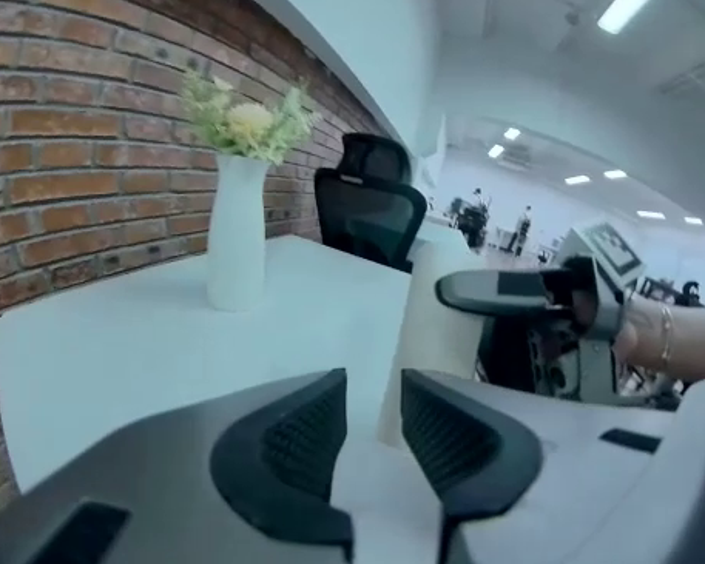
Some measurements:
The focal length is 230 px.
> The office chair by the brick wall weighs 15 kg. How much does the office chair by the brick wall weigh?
15 kg
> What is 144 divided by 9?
144 divided by 9 is 16.
> distance from camera to the spot at [369, 113]? In cm, please. Reply in plain English.
Its depth is about 131.8cm.
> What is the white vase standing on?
A white table
> The spot at [364, 399] or the black office chair located at [371, 214]: which one is farther away from the camera? Reply in plain English.
Farther: the black office chair located at [371, 214]
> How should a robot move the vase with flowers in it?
Grip gently and keep it upright
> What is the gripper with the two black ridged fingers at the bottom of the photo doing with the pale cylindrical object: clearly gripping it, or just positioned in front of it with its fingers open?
Positioned in front, fingers open
